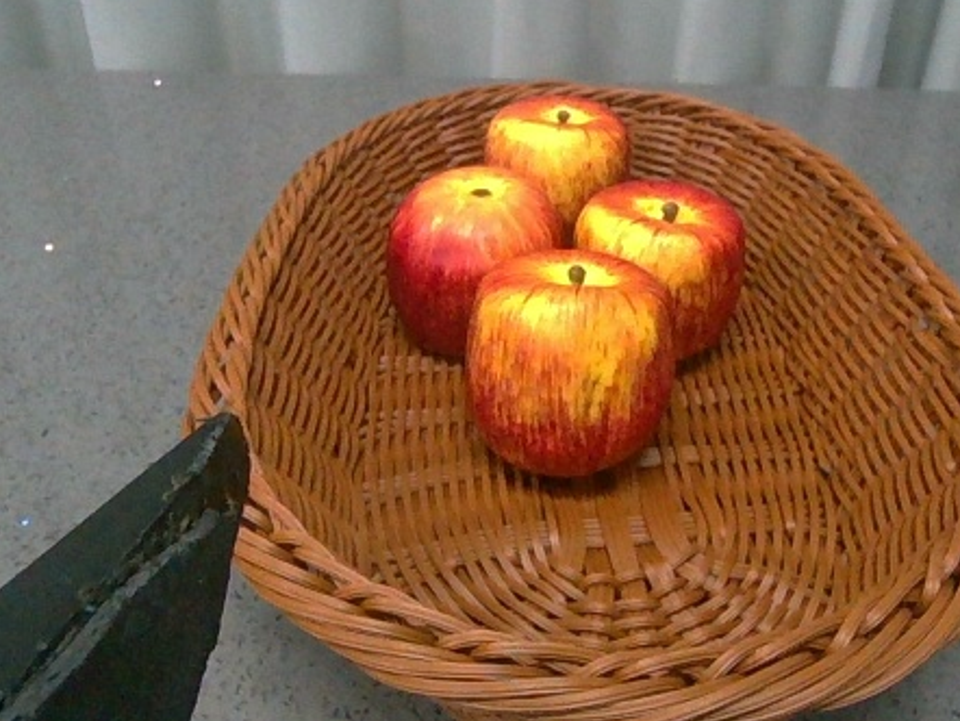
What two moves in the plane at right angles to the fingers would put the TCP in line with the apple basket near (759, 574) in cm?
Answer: 6.1 cm to the right, then 13.7 cm down.
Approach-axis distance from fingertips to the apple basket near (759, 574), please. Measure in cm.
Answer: About 9.0 cm.
